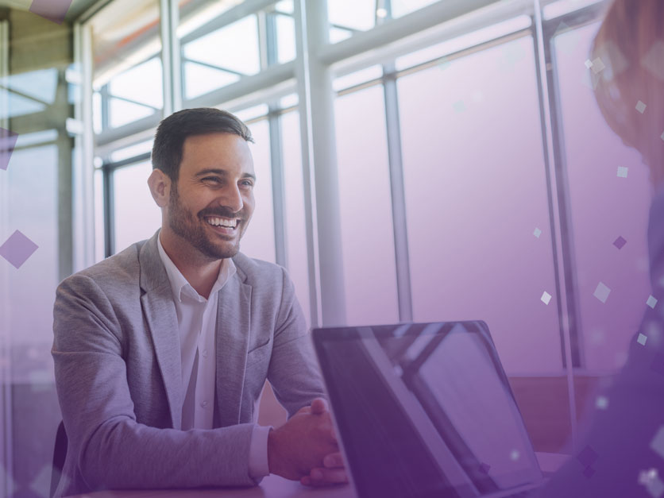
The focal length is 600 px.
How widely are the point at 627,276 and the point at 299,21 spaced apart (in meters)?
2.14

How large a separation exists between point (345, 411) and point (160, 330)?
828mm

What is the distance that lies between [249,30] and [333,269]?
190 centimetres

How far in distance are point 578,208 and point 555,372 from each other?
0.78 meters

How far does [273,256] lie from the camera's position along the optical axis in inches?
184

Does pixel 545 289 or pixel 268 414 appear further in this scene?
pixel 268 414

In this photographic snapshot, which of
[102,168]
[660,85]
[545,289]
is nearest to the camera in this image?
[660,85]

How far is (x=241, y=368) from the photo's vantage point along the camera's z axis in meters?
1.49

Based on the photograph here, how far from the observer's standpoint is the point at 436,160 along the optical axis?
3623 mm

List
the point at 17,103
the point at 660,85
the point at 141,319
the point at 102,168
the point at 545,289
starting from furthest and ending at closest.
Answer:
the point at 102,168 > the point at 17,103 > the point at 545,289 > the point at 660,85 > the point at 141,319

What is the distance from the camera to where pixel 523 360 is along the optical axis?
9.63 feet

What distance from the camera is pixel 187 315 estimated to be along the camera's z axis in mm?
1589

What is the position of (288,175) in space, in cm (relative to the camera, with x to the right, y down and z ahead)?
(-34, -58, 473)

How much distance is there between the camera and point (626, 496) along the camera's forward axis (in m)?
0.59

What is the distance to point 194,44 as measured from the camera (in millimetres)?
4125

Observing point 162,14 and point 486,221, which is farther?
point 162,14

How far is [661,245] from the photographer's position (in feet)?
2.18

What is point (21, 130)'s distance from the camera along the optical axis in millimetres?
3750

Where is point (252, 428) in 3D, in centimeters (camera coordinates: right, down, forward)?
(-13, 30, 101)

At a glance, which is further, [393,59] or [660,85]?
[393,59]

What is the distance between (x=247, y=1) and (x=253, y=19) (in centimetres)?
12

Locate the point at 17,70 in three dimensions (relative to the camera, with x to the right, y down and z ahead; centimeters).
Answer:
(-199, -113, 376)

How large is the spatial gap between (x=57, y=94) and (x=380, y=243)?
2357 millimetres
